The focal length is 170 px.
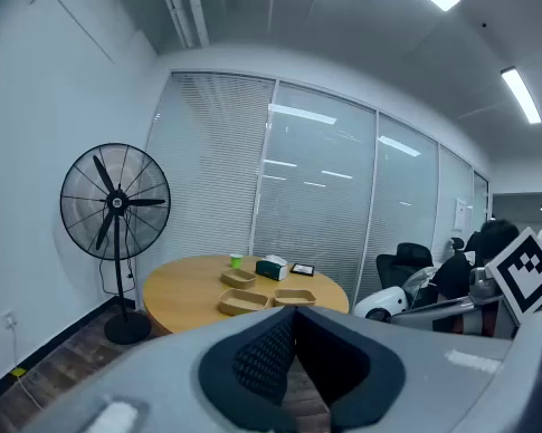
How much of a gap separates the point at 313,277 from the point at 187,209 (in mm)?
1143

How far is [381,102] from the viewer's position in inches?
58.02

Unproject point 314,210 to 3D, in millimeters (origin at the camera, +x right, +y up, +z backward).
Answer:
(387, 57, -1466)

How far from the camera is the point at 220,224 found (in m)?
1.407

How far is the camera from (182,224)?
4.539 ft

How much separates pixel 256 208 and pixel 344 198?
2.685 feet

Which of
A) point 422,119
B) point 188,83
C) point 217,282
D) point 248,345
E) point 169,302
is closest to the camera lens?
point 248,345

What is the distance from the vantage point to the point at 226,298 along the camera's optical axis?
586mm

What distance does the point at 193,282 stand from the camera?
72.8 centimetres

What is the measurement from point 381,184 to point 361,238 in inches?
23.66

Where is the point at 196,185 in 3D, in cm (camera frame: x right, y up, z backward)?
(-63.7, 26.1, -138.8)

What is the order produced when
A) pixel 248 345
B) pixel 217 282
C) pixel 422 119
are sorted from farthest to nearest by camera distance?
pixel 422 119, pixel 217 282, pixel 248 345

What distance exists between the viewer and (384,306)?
833 millimetres

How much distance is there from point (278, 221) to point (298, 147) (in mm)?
685

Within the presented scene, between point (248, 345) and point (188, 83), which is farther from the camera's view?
point (188, 83)

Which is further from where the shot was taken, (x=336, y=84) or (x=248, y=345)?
(x=336, y=84)

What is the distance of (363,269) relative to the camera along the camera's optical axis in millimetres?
1501

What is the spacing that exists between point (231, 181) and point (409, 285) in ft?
5.064

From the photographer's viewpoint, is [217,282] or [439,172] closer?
[217,282]

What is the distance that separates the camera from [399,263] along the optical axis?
3.248 feet

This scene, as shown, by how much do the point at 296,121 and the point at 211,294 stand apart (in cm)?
151.2

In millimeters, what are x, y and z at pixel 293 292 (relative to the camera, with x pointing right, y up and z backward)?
(93, -335, -689)

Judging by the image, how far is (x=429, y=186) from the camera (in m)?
1.543
